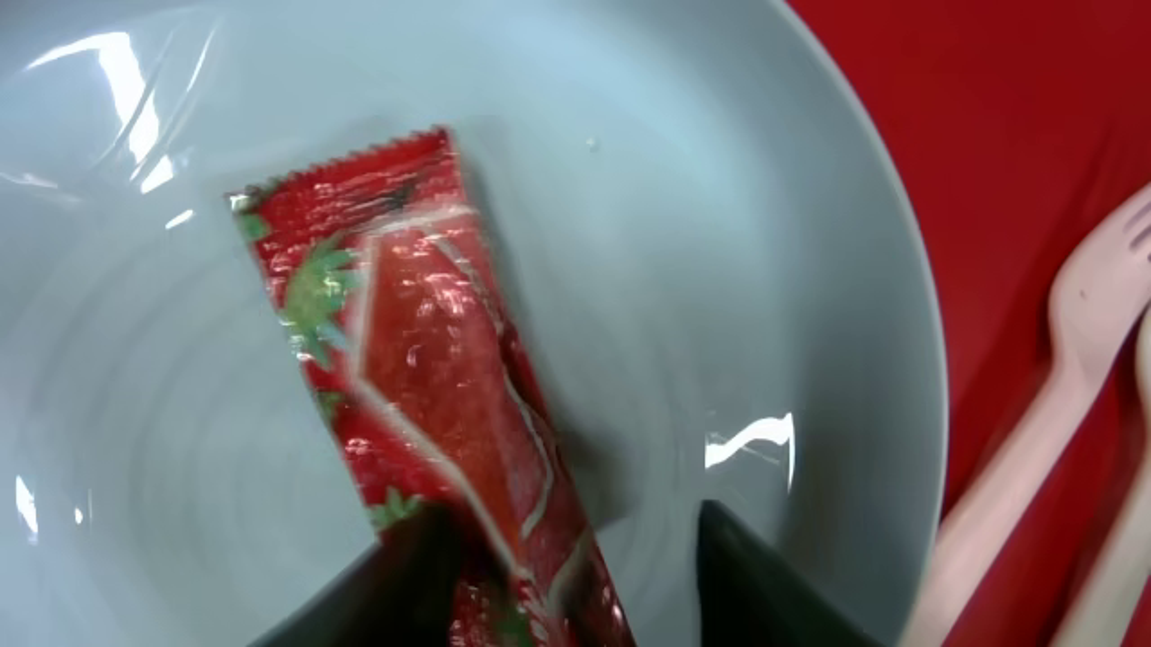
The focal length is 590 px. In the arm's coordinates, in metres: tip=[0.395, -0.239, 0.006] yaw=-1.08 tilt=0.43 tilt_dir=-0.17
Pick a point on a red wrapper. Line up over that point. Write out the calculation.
Red wrapper: pixel (362, 225)
Going straight down, the gripper lands at: (571, 531)
Error right in the image ≈ -0.031 m
Error up in the image ≈ 0.050 m
Image right, in the arm's axes = (cos(yaw), sin(yaw)) = (cos(-1.08), sin(-1.08)) = (0.471, -0.882)
Image up, in the arm's axes = (-sin(yaw), cos(yaw)) = (0.882, 0.471)
Move = error right × image right + error up × image up = -0.031 × (0.471, -0.882) + 0.050 × (0.882, 0.471) = (0.029, 0.051) m
Goal = tip + move = (0.395, -0.239) + (0.029, 0.051) = (0.424, -0.188) m
Distance to move = √(0.029² + 0.051²) = 0.059 m
Lined up before moving (within 0.02 m)? 0.059 ≥ 0.02, so no
